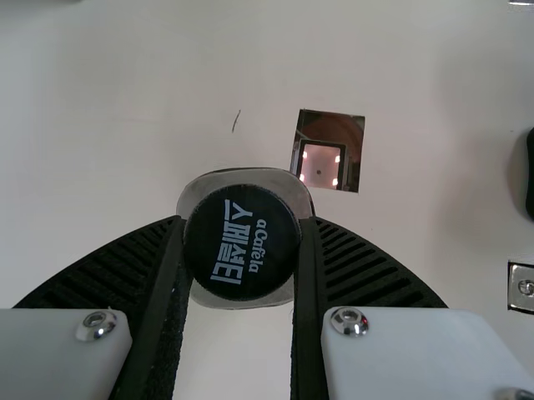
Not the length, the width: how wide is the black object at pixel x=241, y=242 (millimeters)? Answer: I'd put it at 38 millimeters.
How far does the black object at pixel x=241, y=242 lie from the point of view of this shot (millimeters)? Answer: Its depth is about 107 millimeters.
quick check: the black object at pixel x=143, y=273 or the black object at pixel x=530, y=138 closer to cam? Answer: It's the black object at pixel x=143, y=273.
